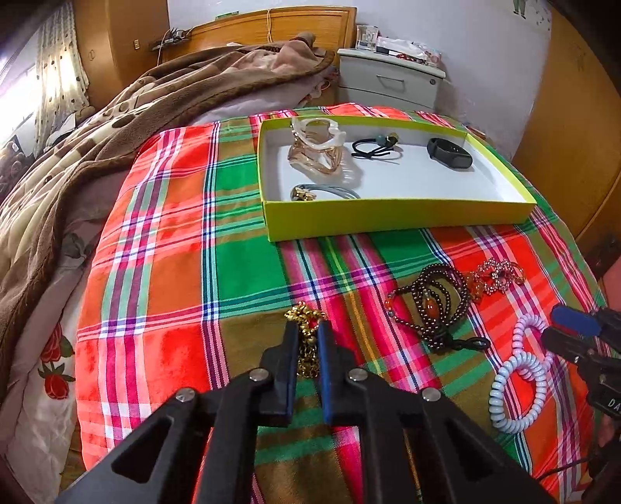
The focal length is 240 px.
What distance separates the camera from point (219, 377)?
109 millimetres

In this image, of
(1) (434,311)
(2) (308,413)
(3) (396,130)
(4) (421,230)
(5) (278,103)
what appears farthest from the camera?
(5) (278,103)

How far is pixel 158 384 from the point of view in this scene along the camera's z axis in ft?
0.334

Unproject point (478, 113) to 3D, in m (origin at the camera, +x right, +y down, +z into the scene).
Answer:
(0.890, -0.794, 0.800)

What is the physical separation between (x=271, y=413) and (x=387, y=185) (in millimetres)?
198

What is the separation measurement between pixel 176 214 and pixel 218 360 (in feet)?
0.426

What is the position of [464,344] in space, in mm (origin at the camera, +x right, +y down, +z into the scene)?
(96, 47, 117)

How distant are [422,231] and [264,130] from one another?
18.4 centimetres

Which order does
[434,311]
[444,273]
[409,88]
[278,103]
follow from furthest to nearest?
[409,88]
[278,103]
[444,273]
[434,311]

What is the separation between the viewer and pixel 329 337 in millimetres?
106

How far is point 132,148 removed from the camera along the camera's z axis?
0.316 meters

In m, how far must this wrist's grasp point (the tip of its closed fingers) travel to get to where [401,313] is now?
0.057

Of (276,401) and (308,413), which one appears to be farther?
(308,413)

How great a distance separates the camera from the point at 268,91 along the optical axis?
0.476 m

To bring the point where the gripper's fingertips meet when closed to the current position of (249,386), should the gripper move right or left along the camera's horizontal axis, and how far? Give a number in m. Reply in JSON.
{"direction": "left", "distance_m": 0.019}

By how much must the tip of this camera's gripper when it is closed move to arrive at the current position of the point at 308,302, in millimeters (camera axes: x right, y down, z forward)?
(1, -14, 5)

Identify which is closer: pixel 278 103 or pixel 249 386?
pixel 249 386

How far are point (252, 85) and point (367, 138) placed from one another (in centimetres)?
40.0

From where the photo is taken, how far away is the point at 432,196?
0.634ft

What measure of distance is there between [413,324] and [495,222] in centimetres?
15.9

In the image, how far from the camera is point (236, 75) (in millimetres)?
455

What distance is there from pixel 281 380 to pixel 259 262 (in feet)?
0.289

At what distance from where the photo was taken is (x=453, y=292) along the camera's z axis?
14.0 cm

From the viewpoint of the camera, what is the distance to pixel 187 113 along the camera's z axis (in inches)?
14.48

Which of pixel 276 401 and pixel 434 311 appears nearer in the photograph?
pixel 276 401

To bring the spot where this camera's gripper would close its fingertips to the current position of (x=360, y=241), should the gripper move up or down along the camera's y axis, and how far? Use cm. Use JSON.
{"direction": "up", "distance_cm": 5.3}

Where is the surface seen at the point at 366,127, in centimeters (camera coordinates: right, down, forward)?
(6.8, -16.1, 23.6)
